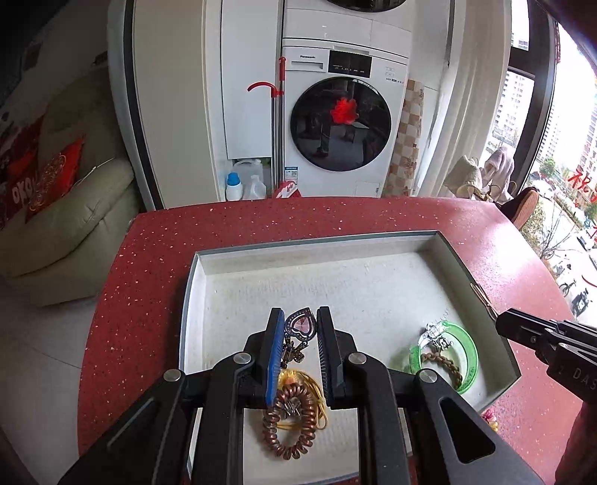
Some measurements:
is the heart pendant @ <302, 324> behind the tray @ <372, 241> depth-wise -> No
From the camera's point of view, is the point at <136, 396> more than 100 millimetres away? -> Yes
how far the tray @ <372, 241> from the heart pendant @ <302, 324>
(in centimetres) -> roughly 15.7 centimetres
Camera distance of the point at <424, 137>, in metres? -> 1.151 metres.
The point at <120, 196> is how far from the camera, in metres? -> About 0.652 metres from the camera.
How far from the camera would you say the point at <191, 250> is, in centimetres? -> Depth: 27.0 centimetres.
